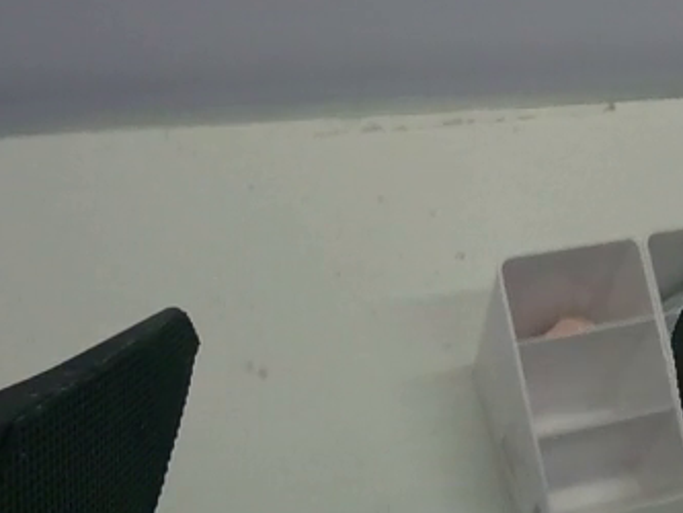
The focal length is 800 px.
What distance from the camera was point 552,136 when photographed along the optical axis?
0.713 meters

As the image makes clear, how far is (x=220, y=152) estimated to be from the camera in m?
0.693

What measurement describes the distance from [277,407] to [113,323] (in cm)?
13.5

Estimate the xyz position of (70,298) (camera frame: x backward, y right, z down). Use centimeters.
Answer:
(-61.1, -19.2, 3.0)

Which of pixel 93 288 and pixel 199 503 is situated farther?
pixel 93 288

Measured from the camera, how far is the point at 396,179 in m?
0.680

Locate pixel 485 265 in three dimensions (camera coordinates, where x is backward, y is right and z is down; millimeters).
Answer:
(-631, 115, 7)

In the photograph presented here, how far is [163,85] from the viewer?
28.15 inches

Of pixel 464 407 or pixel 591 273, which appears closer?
pixel 591 273

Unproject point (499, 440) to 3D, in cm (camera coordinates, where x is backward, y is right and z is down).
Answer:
(-53.1, 10.6, 12.3)

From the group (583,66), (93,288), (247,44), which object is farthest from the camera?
(583,66)

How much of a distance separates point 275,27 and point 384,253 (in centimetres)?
21.1

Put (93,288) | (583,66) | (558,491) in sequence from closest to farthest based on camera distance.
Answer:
(558,491)
(93,288)
(583,66)

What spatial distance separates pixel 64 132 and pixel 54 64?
5.7cm

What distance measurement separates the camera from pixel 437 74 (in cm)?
73.7

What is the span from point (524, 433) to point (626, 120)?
1.271 feet

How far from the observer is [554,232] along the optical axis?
0.650 m

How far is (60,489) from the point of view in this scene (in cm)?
10.8

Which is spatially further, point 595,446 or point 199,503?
point 199,503

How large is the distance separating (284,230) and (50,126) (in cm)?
22.9

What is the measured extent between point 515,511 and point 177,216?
1.119 feet

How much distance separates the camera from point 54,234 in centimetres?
64.3

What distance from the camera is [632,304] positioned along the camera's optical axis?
1.631 ft
